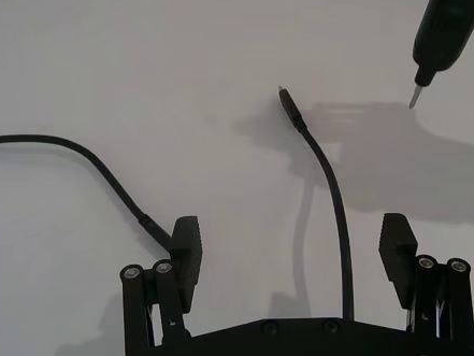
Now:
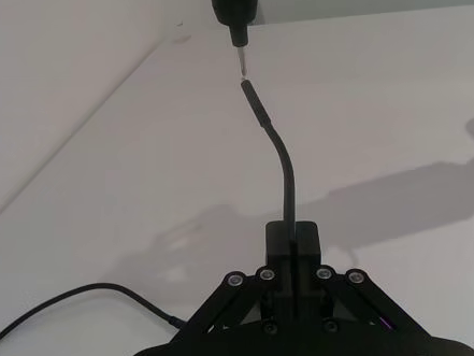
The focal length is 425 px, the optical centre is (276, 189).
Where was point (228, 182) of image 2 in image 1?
[281, 77]
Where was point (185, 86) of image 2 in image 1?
out of view
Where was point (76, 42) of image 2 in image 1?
out of view
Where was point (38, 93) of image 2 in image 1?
out of view
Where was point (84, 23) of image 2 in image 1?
out of view
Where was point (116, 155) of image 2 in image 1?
out of view
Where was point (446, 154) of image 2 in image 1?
out of view
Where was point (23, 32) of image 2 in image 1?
out of view
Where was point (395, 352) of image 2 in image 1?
on the gripper
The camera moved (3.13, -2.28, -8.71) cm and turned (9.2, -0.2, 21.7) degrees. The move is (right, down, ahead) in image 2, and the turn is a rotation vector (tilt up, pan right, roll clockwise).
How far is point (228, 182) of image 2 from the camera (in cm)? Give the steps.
In image 1: (281, 77)
Lens distortion: small
With the camera's turn undone = (281, 77) rotated by (-9.2, 0.2, -21.7) degrees = (254, 152)
Disparity in y = 152 - 182 = -30 px
Pixels from centre = 152 - 189 = -37 px
Depth = (focal length * move down - pixels from centre * move ahead) / disparity = (425 * (-2.28) - (-37) * (-8.71)) / (-30) = (-969 - 322.27) / (-30) = -1291.27 / (-30) = 43.0 cm
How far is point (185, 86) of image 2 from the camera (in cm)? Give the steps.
In image 1: out of view, so can't triangulate
Depth: about 61.3 cm
